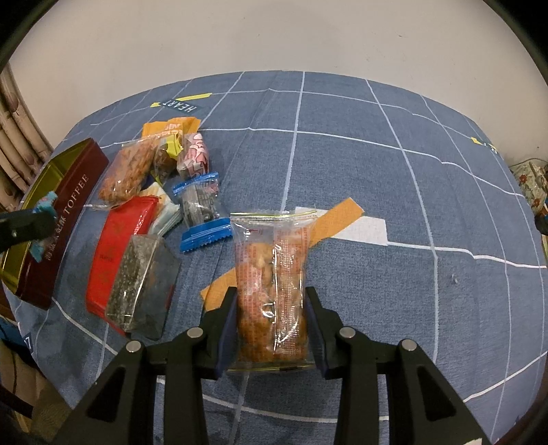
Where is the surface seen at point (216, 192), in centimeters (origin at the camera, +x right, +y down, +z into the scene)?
(-4.2, -3.5, 16.1)

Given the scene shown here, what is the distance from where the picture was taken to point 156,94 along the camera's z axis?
1.138 feet

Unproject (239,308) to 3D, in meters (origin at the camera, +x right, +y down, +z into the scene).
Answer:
(-0.016, 0.038, 0.105)

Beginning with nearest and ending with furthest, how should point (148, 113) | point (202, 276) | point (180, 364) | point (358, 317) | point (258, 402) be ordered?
point (180, 364), point (258, 402), point (358, 317), point (202, 276), point (148, 113)

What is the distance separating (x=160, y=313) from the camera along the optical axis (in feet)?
0.387

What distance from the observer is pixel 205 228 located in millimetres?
143

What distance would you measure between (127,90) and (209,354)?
665 mm

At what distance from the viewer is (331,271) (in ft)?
0.437

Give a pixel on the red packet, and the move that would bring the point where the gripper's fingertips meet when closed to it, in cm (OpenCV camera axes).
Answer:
(116, 250), offset (-11.4, -2.6, -0.4)

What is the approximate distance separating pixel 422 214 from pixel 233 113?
0.832 feet

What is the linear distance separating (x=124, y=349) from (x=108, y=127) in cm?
47.7

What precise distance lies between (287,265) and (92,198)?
0.261 meters

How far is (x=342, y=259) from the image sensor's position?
0.449ft

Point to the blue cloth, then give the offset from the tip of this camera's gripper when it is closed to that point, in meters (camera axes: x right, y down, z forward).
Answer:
(377,171), offset (0.101, -0.098, 0.046)

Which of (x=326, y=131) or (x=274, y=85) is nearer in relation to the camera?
(x=326, y=131)

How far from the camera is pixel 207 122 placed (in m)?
0.239

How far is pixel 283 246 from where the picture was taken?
0.113m

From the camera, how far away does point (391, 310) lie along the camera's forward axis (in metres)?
0.115

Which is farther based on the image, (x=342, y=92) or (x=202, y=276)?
(x=342, y=92)
